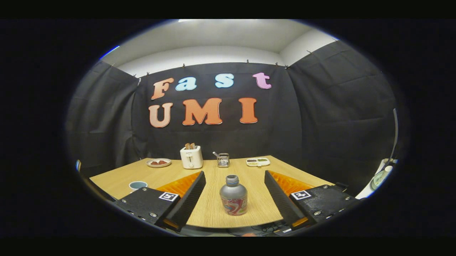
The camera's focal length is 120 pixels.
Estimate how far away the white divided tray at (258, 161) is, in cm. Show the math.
True size: about 18.3 cm
Opposite edges: (245, 161), (270, 161)
Apparent size = 270 - 245 = 25 px
Depth = focal length * true size / apparent size = 120 * 18.3 / 25 = 87.8 cm
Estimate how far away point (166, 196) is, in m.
0.07
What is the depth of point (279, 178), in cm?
11.7
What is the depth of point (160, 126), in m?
1.05
